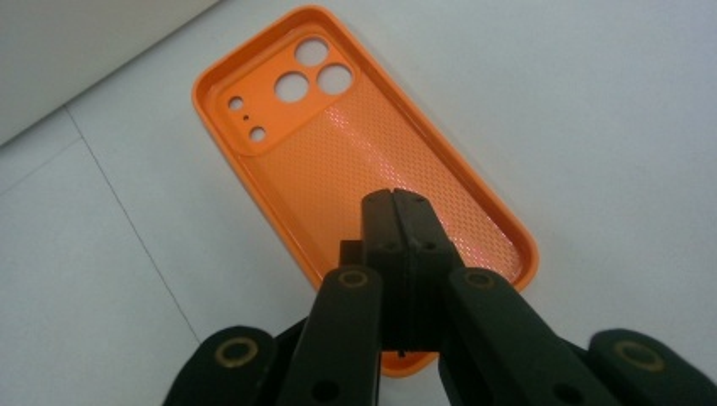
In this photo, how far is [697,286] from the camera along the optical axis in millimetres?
131

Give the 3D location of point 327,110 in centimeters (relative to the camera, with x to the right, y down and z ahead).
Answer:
(-1.4, -4.1, 16.6)

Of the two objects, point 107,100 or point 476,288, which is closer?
point 476,288

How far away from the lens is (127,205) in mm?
167

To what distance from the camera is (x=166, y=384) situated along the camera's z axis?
0.145 m

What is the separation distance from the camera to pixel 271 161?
163 mm

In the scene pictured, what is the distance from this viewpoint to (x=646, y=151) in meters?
0.145

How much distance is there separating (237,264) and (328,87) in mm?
89

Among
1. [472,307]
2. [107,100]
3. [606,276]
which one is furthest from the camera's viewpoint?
[107,100]

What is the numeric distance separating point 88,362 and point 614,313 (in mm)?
206

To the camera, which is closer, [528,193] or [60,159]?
[528,193]

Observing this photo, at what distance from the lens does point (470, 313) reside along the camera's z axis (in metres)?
0.062

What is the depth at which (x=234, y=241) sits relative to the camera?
0.156m

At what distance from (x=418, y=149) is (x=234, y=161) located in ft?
0.263

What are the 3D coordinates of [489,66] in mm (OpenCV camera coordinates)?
(59, -60, 163)

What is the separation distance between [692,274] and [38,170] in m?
0.284

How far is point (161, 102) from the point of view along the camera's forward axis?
17.9 centimetres
